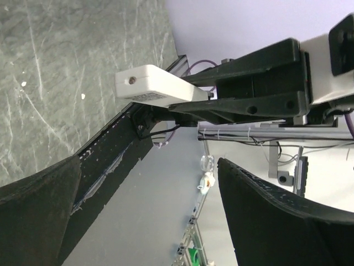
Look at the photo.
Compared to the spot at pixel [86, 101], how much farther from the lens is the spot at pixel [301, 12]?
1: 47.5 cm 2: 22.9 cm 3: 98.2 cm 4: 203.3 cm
2: 22.9 cm
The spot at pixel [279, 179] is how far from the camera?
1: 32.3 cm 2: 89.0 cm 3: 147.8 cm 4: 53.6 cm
2: 89.0 cm
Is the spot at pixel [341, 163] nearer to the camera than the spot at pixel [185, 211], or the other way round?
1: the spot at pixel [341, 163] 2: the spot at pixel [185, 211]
2: the spot at pixel [185, 211]
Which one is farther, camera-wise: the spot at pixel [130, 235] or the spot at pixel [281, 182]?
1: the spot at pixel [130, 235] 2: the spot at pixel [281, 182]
2: the spot at pixel [281, 182]
